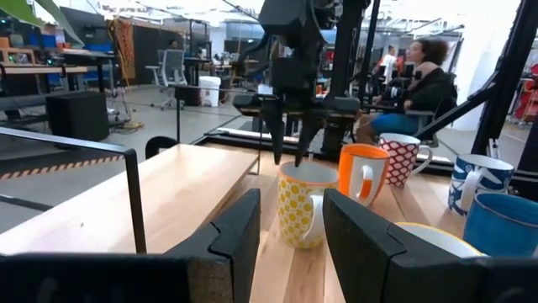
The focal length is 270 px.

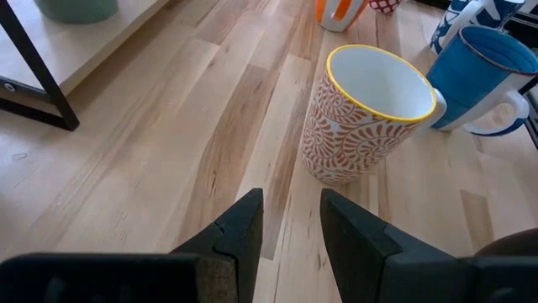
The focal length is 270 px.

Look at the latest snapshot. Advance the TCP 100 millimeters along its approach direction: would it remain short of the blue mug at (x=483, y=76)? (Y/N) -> Y
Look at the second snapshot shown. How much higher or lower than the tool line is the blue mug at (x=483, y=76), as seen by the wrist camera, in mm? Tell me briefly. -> Around 37 millimeters up, I think.
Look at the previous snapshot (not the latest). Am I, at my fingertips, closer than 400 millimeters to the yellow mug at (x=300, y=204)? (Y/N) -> Y
